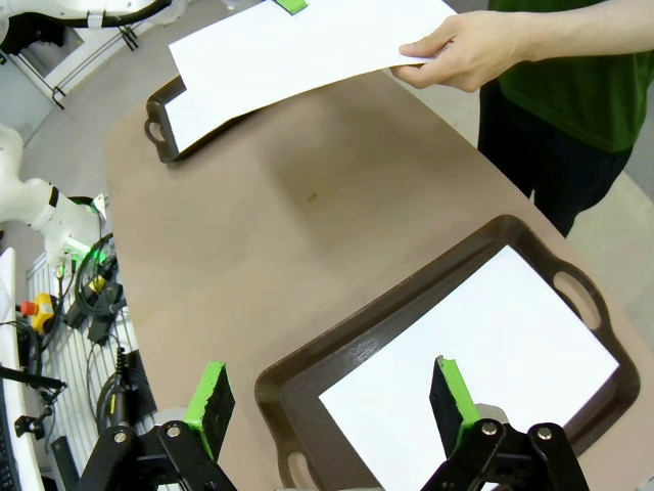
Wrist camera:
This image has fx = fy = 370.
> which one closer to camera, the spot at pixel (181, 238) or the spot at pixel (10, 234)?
The spot at pixel (181, 238).
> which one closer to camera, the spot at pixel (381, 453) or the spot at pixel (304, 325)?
The spot at pixel (381, 453).
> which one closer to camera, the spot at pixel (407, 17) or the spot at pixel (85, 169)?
The spot at pixel (407, 17).
